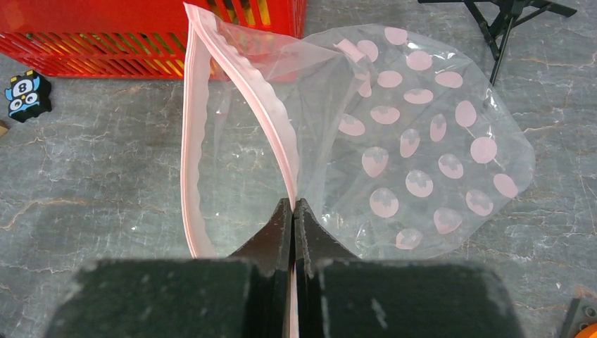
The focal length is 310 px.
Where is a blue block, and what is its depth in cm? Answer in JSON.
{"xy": [29, 96], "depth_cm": 42.7}
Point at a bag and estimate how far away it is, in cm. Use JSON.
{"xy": [422, 141], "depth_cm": 34.9}
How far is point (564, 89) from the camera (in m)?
0.35
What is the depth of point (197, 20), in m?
0.14
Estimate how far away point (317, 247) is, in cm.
8.7
